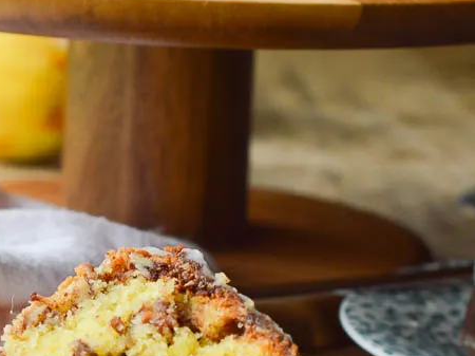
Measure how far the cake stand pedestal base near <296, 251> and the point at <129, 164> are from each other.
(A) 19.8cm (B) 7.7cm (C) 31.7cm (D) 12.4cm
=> B
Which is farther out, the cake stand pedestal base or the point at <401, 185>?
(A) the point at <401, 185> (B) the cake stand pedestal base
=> A
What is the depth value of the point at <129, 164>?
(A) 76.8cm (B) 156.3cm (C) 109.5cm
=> A
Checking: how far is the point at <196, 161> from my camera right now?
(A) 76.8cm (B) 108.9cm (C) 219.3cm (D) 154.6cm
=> A
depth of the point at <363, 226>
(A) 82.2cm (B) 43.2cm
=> A
